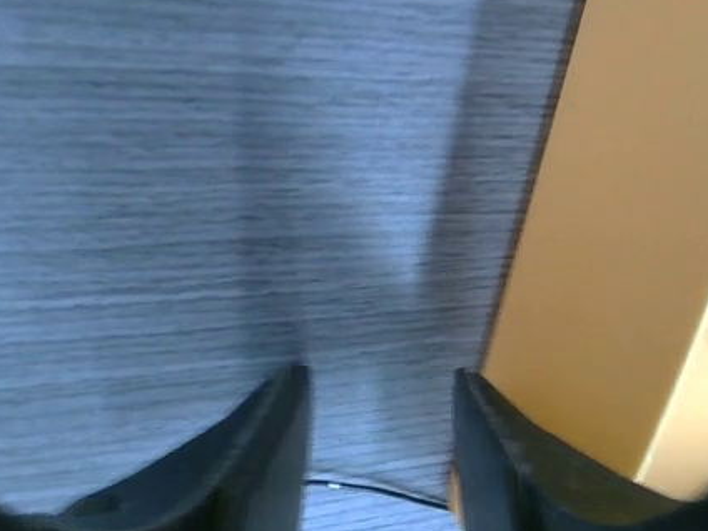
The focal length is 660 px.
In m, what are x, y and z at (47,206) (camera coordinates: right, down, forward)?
(-0.057, -0.011, 0.127)

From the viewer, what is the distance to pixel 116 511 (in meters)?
0.068

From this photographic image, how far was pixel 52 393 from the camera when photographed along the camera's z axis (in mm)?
141

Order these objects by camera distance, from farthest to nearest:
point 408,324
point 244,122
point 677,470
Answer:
1. point 677,470
2. point 408,324
3. point 244,122

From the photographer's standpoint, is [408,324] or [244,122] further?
[408,324]

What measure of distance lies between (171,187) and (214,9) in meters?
0.034

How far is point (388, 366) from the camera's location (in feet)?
0.518

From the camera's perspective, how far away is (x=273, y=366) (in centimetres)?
15.1

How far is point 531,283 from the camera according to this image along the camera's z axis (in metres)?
0.147

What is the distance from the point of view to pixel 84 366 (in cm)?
14.0

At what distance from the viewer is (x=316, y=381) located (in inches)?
6.09

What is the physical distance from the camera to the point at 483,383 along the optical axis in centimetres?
12.6

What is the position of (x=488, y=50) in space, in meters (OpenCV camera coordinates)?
(0.028, -0.044, 0.136)

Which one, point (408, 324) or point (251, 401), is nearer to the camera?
point (251, 401)

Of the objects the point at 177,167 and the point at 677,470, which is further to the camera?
the point at 677,470

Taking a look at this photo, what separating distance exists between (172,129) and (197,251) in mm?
25

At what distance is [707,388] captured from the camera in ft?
0.613

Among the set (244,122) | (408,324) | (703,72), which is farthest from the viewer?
(408,324)

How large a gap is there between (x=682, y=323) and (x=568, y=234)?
0.036m

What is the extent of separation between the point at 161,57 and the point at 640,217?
92 mm

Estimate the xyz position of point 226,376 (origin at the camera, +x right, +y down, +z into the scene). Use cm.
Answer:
(-2.9, 2.5, 14.9)

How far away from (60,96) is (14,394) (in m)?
0.062

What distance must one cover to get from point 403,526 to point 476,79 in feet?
0.390
